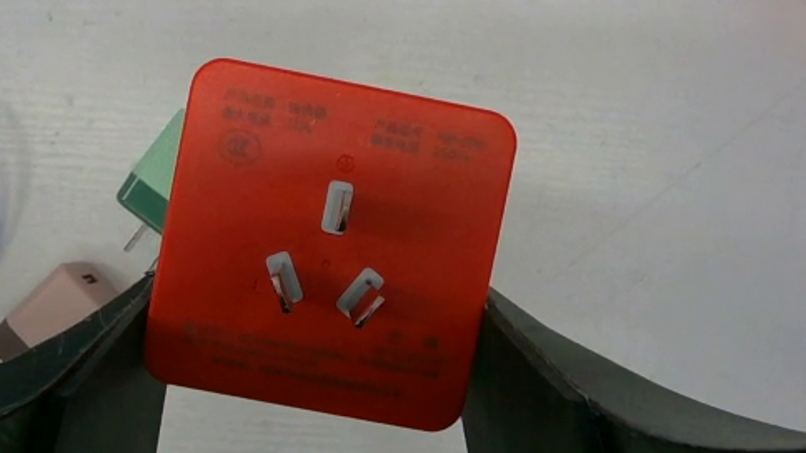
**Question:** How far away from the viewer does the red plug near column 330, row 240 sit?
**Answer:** roughly 11.5 cm

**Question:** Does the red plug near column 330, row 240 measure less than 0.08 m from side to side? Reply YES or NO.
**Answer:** YES

